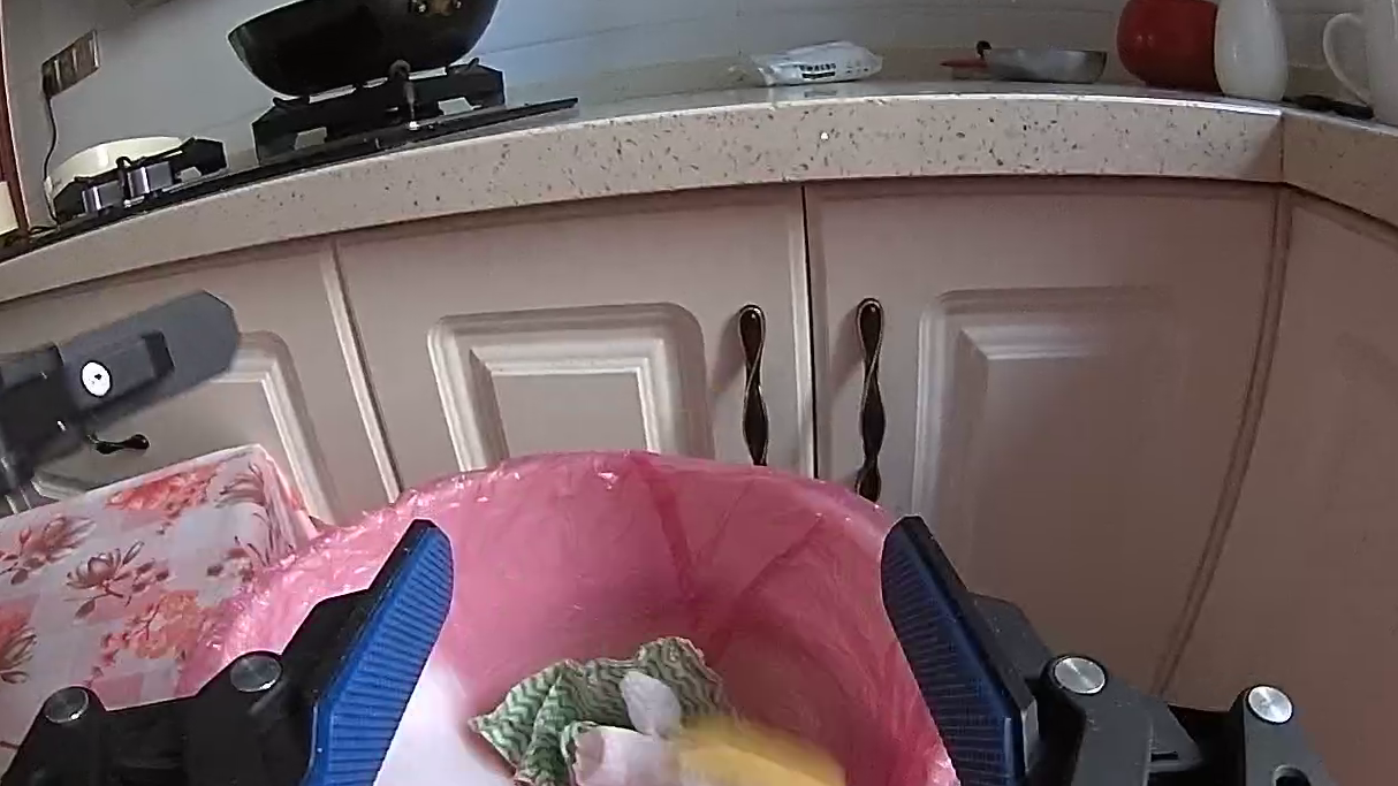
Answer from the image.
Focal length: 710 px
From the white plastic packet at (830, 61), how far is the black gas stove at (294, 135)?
about 57.3 centimeters
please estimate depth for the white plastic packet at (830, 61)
about 71.4 centimeters
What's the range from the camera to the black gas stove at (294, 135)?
about 63.1 centimeters
